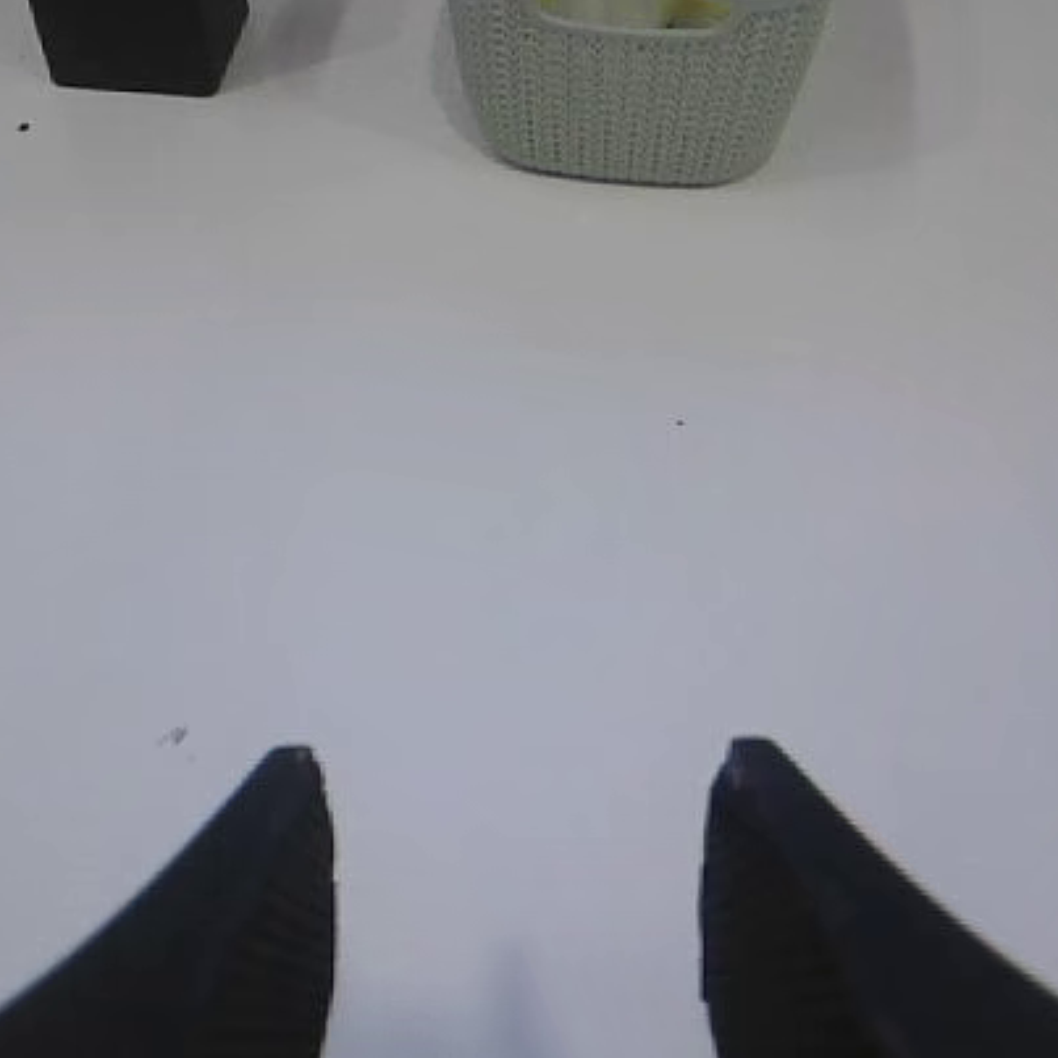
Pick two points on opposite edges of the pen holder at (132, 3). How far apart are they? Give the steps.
Actual size ~ 9.4 cm
Edges: (32, 13), (248, 13)
Apparent size = 248 - 32 = 216 px
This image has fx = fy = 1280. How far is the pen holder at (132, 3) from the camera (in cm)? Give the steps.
Depth = focal length * actual size / apparent size = 1280 * 9.4 / 216 = 55.7 cm
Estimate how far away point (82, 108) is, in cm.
56.0
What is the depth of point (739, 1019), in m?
0.10
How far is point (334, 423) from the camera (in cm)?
44.6
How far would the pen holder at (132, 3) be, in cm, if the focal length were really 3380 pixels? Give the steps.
Depth = focal length * actual size / apparent size = 3380 * 9.4 / 216 = 147.1 cm
